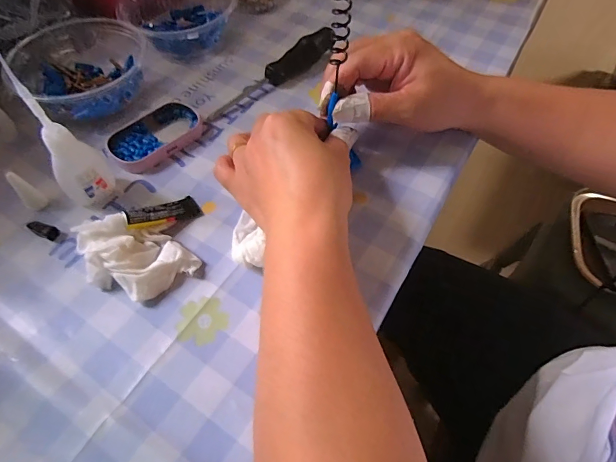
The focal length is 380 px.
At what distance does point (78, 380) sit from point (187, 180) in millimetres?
160

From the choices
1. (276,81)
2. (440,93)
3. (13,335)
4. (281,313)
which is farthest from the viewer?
(276,81)

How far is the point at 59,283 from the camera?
262 mm

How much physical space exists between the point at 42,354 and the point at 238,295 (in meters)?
0.12

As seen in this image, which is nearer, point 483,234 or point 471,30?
point 471,30

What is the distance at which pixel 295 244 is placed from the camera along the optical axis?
0.682ft

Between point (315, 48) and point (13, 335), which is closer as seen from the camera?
point (13, 335)

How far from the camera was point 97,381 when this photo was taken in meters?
0.23

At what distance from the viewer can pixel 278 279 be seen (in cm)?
20.4

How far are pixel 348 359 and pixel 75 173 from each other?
23.0 centimetres

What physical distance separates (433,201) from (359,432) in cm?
19.2

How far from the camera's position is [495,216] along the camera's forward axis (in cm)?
111.9

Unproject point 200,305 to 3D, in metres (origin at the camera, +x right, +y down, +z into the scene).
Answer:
(-0.071, 0.049, 0.253)

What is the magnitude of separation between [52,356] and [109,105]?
0.701ft

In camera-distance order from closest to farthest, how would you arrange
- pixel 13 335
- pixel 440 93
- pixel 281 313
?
pixel 281 313
pixel 13 335
pixel 440 93

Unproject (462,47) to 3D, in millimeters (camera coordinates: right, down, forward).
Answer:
(165, -197, 411)

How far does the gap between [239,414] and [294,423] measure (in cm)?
6.7

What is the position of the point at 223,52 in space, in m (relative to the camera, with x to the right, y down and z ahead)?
(-0.089, -0.189, 0.404)

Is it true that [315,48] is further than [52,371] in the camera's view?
Yes

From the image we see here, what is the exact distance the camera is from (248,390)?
8.85 inches

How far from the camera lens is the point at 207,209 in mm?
295

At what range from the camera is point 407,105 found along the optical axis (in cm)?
27.9

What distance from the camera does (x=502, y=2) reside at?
18.08 inches
